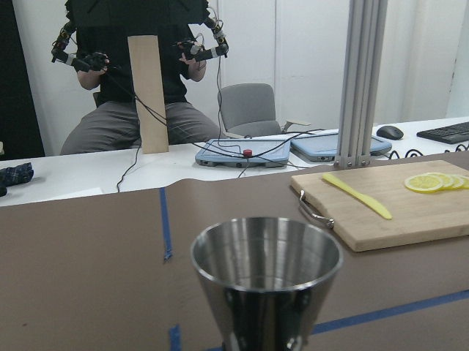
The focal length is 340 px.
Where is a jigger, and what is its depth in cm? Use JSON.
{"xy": [259, 310], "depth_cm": 16.5}
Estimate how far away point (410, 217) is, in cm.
47.6
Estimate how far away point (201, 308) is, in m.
0.349
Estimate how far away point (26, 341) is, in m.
0.316
